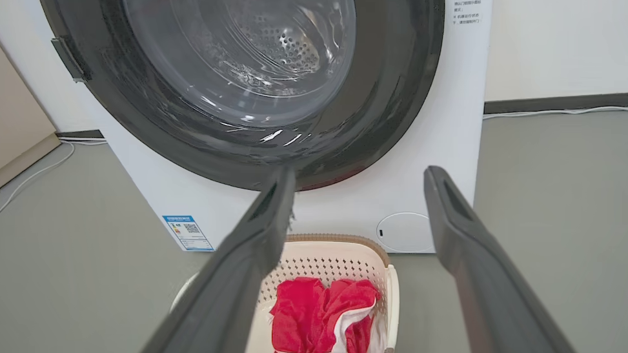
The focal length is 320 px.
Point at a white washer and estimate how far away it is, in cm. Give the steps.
Location: (395, 134)
Edge pixels: (71, 71), (485, 71)
Apparent size = 485 − 71 = 414 px
Real size ≈ 55.1 cm
Depth = focal length × real size ÷ apparent size = 320 × 55.1 ÷ 414 = 42.6 cm
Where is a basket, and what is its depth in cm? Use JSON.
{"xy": [332, 257], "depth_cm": 55.3}
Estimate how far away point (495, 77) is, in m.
1.01
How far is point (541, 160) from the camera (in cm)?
86.4
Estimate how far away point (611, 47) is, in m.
0.93
